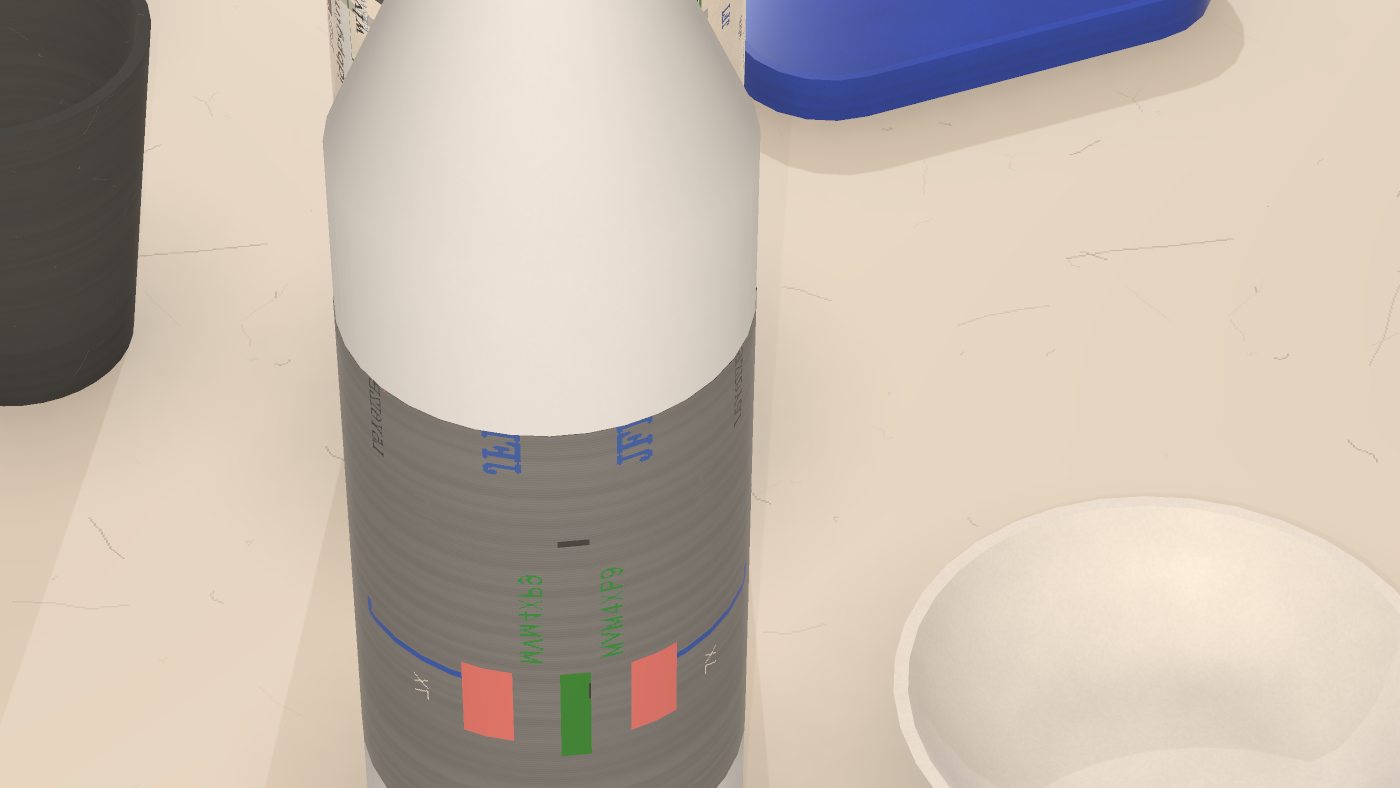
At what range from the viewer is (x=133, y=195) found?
0.88 m

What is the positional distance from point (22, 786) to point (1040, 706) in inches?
8.44

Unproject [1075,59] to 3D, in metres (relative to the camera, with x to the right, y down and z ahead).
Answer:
(0.096, -0.086, 1.000)

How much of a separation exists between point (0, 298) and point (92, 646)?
85 millimetres

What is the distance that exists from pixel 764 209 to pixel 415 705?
0.26m

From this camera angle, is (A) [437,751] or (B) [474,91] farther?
(A) [437,751]

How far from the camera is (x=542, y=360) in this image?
663 mm

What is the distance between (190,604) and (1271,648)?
0.23m

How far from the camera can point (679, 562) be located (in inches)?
27.87

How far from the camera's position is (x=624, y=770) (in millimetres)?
736

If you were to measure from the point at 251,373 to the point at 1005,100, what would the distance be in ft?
0.69

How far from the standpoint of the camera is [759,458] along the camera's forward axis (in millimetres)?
890

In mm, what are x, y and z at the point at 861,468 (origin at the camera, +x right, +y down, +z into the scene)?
(37, 17, 888)

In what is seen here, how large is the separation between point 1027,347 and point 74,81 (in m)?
0.23

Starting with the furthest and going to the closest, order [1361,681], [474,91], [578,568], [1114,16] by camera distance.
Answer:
1. [1114,16]
2. [1361,681]
3. [578,568]
4. [474,91]

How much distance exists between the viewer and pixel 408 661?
0.73 m

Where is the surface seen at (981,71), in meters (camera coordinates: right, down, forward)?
(0.071, -0.082, 0.989)

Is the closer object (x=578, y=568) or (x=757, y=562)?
(x=578, y=568)

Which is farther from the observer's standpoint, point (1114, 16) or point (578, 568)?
point (1114, 16)

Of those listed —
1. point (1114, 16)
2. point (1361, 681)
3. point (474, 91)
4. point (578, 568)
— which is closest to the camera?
point (474, 91)

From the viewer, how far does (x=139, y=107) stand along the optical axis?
34.04 inches

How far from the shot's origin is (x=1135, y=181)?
96.5 centimetres

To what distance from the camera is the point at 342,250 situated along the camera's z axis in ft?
2.21
